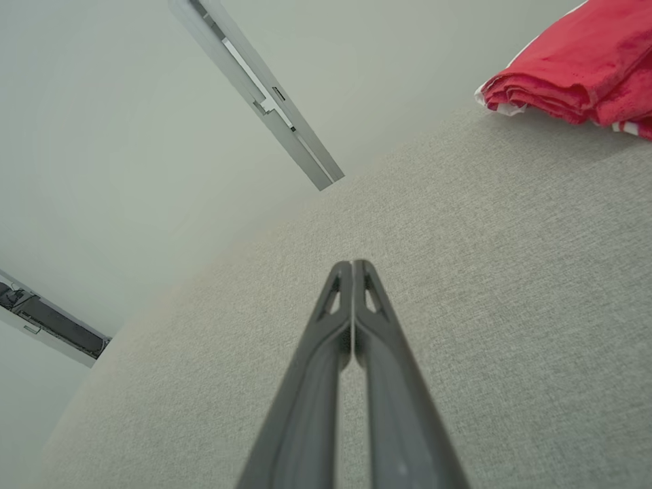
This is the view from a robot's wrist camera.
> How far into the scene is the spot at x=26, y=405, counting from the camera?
84.9 centimetres
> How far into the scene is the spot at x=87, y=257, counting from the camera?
102.3 centimetres
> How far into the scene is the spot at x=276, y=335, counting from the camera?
30.5 centimetres
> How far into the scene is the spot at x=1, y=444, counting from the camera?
77.8 centimetres
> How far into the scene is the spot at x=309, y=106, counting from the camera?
73.6 centimetres
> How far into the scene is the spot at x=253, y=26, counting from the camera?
65.0 centimetres
